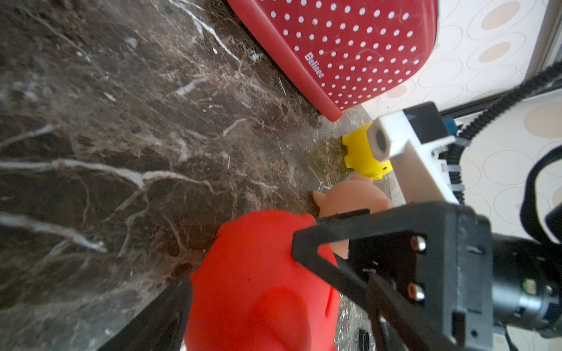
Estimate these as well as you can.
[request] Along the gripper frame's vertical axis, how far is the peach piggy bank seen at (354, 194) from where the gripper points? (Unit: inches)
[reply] 2.2 down
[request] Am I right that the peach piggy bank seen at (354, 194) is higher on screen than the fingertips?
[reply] yes
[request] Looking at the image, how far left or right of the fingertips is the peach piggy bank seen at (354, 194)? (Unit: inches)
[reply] 4.1 to the right
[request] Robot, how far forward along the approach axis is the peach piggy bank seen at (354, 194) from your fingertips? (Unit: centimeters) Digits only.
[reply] 16.9
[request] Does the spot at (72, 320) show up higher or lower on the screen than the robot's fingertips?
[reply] lower
